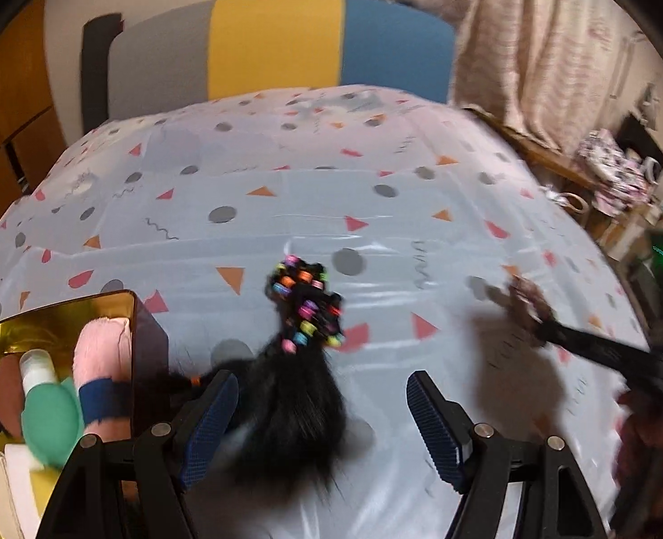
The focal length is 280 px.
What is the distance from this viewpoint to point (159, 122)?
0.477 meters

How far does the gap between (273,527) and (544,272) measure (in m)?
0.392

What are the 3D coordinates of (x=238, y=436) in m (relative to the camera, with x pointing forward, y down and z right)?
(0.142, 0.103, -0.058)

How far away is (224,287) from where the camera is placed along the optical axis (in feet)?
0.711

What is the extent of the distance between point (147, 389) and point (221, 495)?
78 millimetres

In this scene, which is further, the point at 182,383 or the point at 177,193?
the point at 177,193

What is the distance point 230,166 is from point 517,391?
1.504 ft

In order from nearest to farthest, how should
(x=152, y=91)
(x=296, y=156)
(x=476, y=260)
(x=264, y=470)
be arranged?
(x=264, y=470) < (x=476, y=260) < (x=296, y=156) < (x=152, y=91)

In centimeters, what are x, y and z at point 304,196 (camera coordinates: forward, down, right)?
(31.5, -8.6, -3.1)

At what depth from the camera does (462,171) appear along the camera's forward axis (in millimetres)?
382

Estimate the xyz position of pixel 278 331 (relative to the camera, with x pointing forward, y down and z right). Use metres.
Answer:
(0.198, 0.046, -0.040)

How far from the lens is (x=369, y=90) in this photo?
0.595 m

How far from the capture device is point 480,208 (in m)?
0.345

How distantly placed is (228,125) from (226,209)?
26.8 cm

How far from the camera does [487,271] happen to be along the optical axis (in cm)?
27.6

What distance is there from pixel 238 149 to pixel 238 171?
0.230ft

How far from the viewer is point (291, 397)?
0.477 feet

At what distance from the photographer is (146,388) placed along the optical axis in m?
0.121

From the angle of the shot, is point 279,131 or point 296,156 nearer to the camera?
point 296,156

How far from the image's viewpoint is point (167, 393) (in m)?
0.148

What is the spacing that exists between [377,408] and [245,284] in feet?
0.466

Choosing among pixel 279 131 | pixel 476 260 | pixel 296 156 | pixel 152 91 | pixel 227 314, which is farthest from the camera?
pixel 152 91

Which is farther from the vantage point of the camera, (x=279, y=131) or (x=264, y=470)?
(x=279, y=131)
